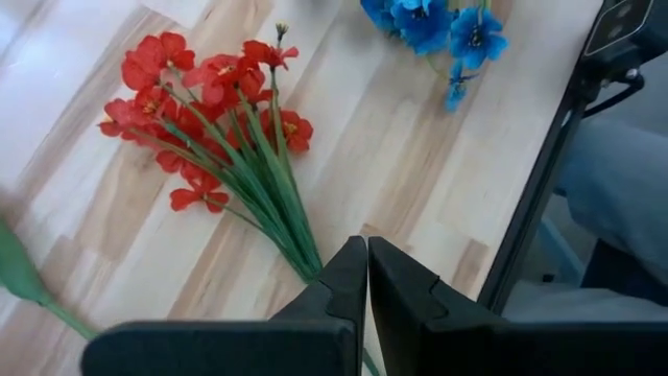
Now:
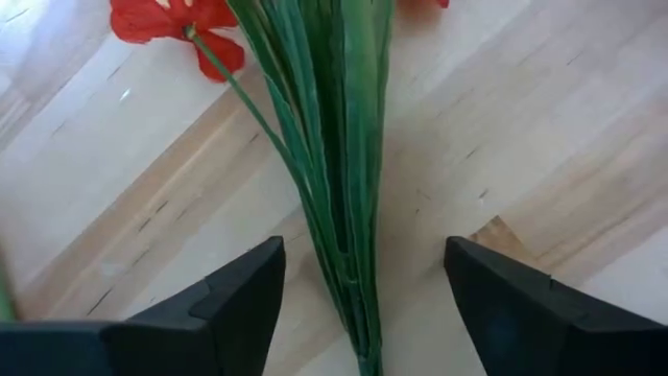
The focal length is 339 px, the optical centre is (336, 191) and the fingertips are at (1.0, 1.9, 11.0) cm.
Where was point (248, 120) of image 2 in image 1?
[240, 224]
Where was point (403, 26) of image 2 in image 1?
[294, 161]
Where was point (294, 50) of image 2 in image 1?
[257, 188]
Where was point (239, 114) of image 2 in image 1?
[234, 223]
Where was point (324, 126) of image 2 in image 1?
[279, 214]
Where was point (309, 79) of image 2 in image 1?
[267, 197]
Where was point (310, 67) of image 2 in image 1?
[264, 192]
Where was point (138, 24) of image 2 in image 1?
[181, 202]
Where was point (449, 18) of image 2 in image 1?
[312, 150]
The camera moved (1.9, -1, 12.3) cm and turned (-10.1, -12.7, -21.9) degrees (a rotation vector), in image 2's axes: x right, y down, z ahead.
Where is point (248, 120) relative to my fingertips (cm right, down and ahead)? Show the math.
In image 1: (240, 224)
Lens distortion: small
Corrected for the turn = (240, 224) rotated by (10.1, 12.7, 21.9) degrees = (322, 142)
Shift in x = 322 - 248 = 74 px
Pixels from centre = 322 - 336 = -14 px
Depth = (focal length * move right - pixels from centre * move ahead) / shift = (339 * 1.9 - (-14) * 12.3) / 74 = (644.1 - (-172.2)) / 74 = 816.3 / 74 = 11.0 cm
Right of the camera = (x - centre x) * depth / focal length = (248 - 336) * 11.0 / 339 = -2.9 cm
Down from the camera = (y - centre y) * depth / focal length = (120 - 191) * 11.0 / 339 = -2.3 cm
Offset = (right, down, depth) - fingertips = (-2.9, -2.3, 11.0) - (1.0, 1.9, 11.0) = (-3.9, -4.2, 0.0) cm
If I closed now, would that point be between the fingertips? no
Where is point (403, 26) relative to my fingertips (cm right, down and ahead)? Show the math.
In image 1: (294, 161)
Lens distortion: small
Corrected for the turn = (294, 161) rotated by (10.1, 12.7, 21.9) degrees = (394, 101)
Shift in y = 101 - 26 = 75 px
Pixels from centre = 101 - 191 = -90 px
Depth = (focal length * move down - pixels from centre * move ahead) / shift = (339 * (-1) - (-90) * 12.3) / 75 = (-339 - (-1107)) / 75 = 768 / 75 = 10.2 cm
Right of the camera = (x - centre x) * depth / focal length = (403 - 336) * 10.2 / 339 = 2.0 cm
Down from the camera = (y - centre y) * depth / focal length = (26 - 191) * 10.2 / 339 = -5.0 cm
Offset = (right, down, depth) - fingertips = (2.0, -5.0, 10.2) - (1.0, 1.9, 11.0) = (1.0, -6.9, -0.8) cm
If I closed now, would that point be between the fingertips? no
